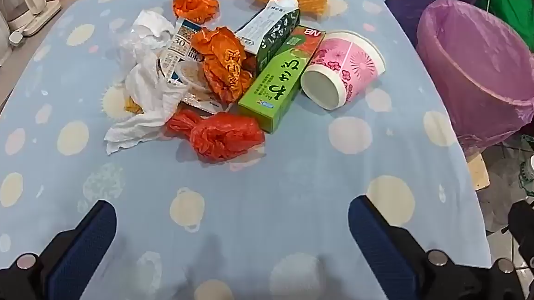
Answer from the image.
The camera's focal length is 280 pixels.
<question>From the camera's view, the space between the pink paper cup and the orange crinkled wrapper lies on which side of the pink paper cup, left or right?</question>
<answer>left</answer>
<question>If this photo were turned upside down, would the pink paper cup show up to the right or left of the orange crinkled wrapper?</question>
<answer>left</answer>
